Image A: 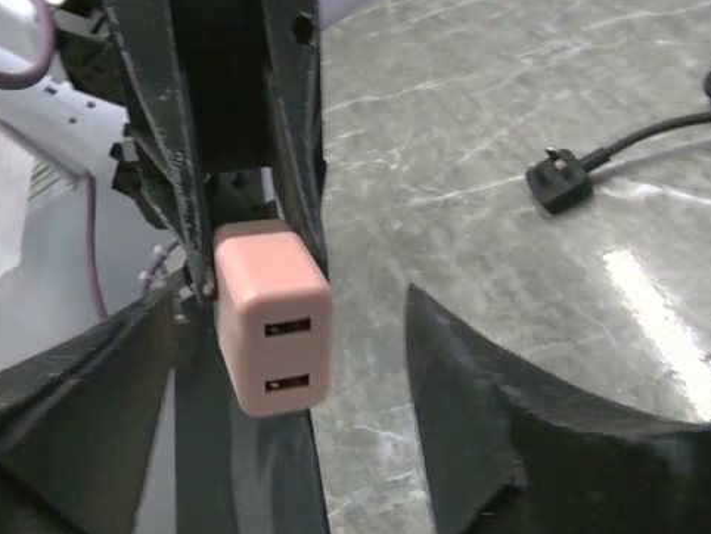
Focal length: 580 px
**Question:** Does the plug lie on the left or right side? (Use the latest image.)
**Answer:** Right.

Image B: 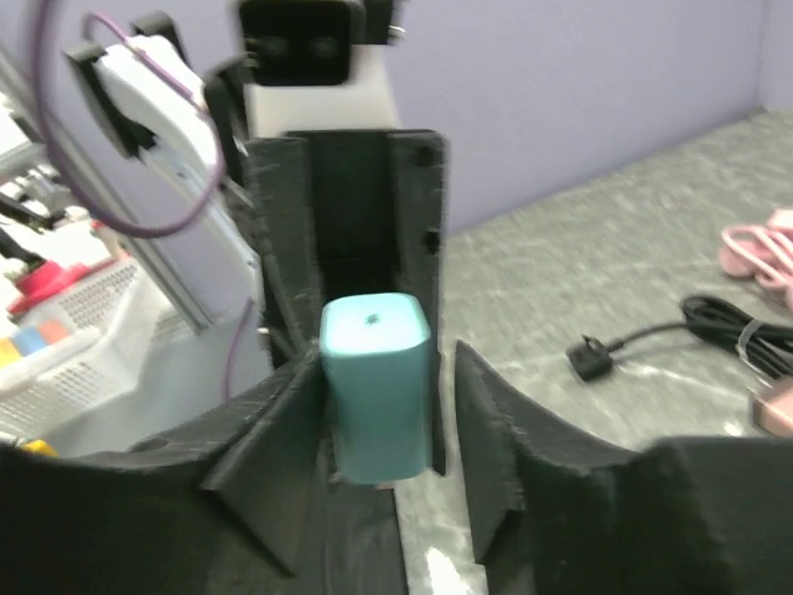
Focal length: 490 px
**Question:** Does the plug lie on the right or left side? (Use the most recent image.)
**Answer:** Right.

